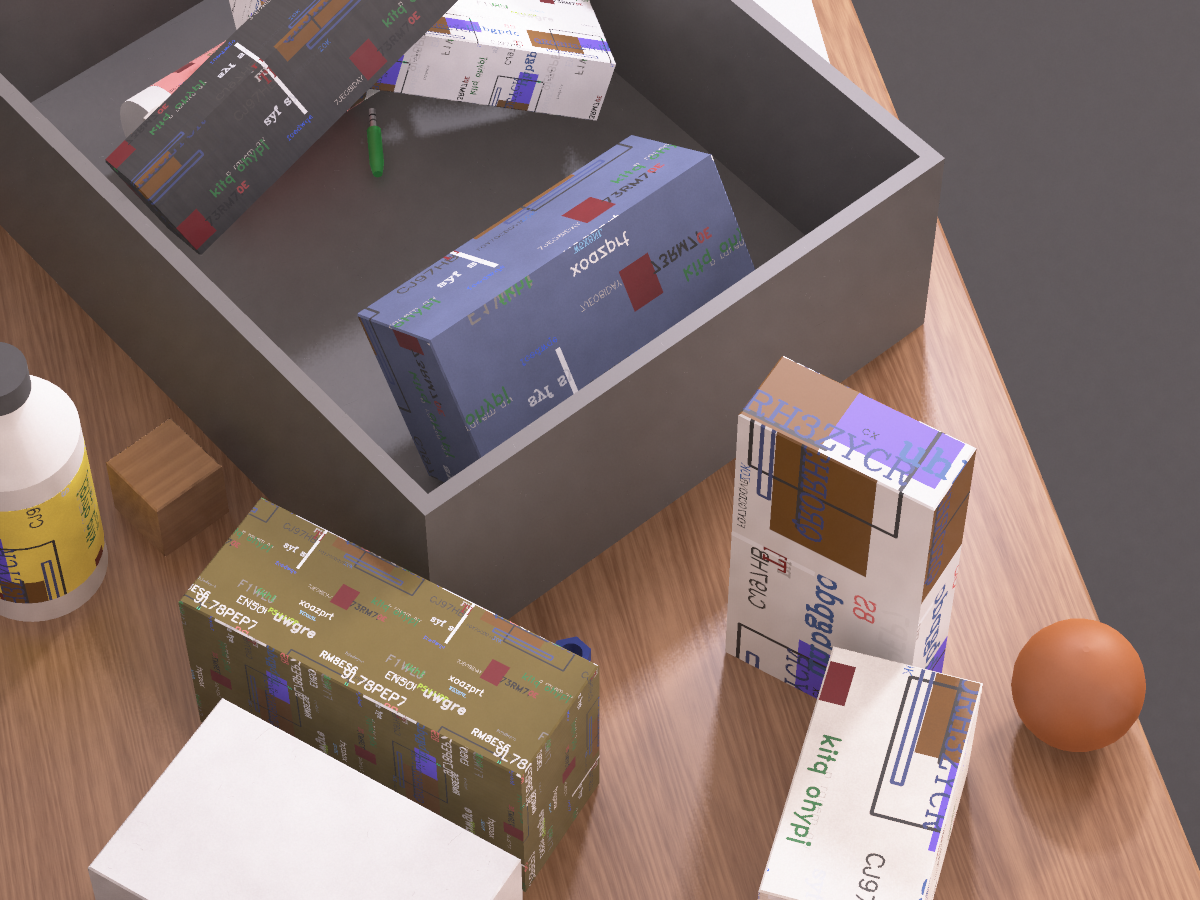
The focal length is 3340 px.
[request] I need to know: is the box at x=554, y=297 over 2 feet from the camera? (yes/no)
[reply] yes
[request] Give me the depth of the cube at x=167, y=487. Round it. Tell me briefly.
[reply] The camera is separated from the cube at x=167, y=487 by 5 feet.
[request] Please tell me the depth of point x=410, y=214 as seen from the camera. Round it. Tell me briefly.
[reply] The distance between the lens and point x=410, y=214 is 5 feet.
[request] Can you estimate how far the box at x=554, y=297 is from the ball at x=1078, y=685? Round it. Tell me briefly.
[reply] Measured point to point, the ball at x=1078, y=685 and the box at x=554, y=297 are 1 foot apart.
[request] For this image, determine the depth of the ball at x=1078, y=685. Round it. Tell me briefly.
[reply] Relative to the camera, the ball at x=1078, y=685 sits at a depth of 5 feet.
